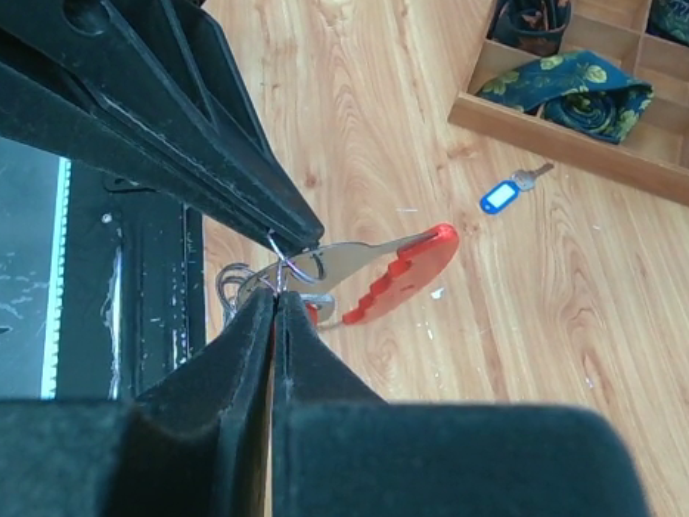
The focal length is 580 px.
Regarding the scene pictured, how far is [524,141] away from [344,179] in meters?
0.204

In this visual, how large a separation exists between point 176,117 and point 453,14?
67.4 cm

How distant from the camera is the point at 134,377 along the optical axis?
0.512 meters

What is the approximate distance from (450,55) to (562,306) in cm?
32.3

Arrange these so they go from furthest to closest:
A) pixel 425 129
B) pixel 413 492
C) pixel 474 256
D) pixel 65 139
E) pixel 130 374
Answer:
pixel 425 129, pixel 474 256, pixel 130 374, pixel 65 139, pixel 413 492

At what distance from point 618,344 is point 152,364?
1.451 feet

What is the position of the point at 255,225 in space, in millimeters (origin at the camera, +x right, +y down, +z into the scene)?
(-24, -9, 152)

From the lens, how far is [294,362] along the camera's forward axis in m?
0.095

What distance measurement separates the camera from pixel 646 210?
0.636 meters

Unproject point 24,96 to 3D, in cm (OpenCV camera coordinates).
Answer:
(-6.9, -3.5, 11.6)

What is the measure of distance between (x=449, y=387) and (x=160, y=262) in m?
0.300

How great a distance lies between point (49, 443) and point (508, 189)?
628 millimetres

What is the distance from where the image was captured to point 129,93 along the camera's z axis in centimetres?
12.3

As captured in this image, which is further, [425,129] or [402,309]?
[425,129]

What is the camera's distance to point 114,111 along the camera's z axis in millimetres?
125

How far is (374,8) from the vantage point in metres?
0.711

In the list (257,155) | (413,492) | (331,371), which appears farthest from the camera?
(257,155)

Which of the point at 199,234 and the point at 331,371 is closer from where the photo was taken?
the point at 331,371

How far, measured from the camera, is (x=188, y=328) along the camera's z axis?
53.6 centimetres

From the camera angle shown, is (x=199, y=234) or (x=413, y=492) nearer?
(x=413, y=492)

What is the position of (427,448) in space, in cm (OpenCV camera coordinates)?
(0.5, 1.1, 3.3)

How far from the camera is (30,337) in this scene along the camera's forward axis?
51.3cm

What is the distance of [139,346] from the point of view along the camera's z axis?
1.717 ft
